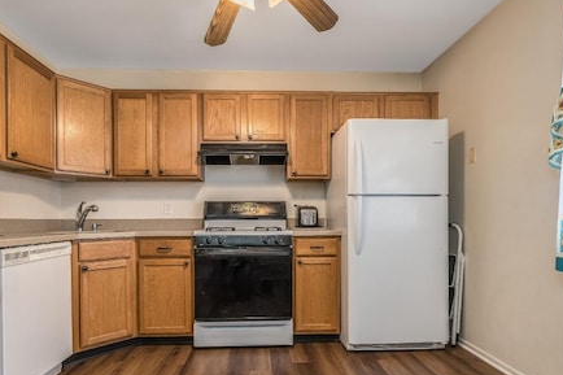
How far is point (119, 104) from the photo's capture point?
120 inches

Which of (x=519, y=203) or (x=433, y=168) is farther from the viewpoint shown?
(x=433, y=168)

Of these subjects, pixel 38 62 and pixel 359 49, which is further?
pixel 359 49

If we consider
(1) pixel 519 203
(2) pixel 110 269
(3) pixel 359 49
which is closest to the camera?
(1) pixel 519 203

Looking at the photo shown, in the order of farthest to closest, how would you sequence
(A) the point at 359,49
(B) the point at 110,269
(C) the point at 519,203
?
(A) the point at 359,49 → (B) the point at 110,269 → (C) the point at 519,203

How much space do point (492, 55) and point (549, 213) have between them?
116cm

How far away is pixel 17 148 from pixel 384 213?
2554 millimetres

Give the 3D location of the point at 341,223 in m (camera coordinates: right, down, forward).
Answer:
(0.48, 0.30, 2.78)

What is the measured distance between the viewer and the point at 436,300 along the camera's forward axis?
8.49ft

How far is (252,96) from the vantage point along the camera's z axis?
3195 millimetres

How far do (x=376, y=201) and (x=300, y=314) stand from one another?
107 centimetres

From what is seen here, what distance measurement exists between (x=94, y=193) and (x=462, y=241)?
3.24 metres

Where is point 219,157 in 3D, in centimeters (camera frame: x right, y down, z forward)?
(-55, -25, 307)

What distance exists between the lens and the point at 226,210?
129 inches

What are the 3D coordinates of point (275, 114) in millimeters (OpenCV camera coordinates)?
(-60, -648, 3202)

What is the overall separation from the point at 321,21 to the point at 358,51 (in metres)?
1.11

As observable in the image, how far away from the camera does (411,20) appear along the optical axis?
259 cm

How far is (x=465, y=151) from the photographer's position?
2.76 m

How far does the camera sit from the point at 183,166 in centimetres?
309

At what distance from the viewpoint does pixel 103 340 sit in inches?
96.2

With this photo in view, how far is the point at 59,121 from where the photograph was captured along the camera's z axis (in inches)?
104

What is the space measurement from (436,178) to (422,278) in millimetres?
750

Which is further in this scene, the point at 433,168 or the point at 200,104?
the point at 200,104
